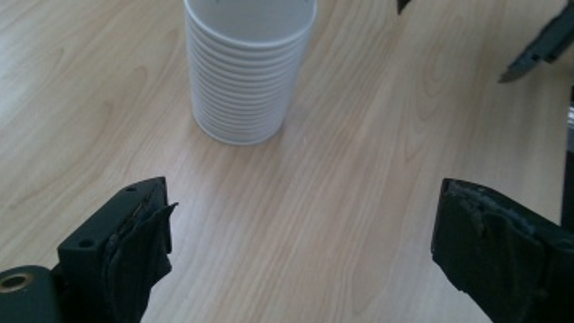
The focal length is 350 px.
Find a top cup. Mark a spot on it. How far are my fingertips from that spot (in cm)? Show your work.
Where the fingertips would meet: at (298, 199), depth: about 11.2 cm
Top cup: at (258, 24), depth: about 16.7 cm
Ahead = object depth - fingertip depth = 16.7 - 11.2 = 5.5 cm
Right of the fingertips: about -1.4 cm
Down from the fingertips: about -8.3 cm
Straight-line distance = sqrt(ahead^2 + right^2 + down^2) = sqrt(5.5^2 + (-1.4)^2 + (-8.3)^2) = 10.1 cm
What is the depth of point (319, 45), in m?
0.314
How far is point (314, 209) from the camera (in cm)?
24.7
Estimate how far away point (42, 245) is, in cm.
21.3
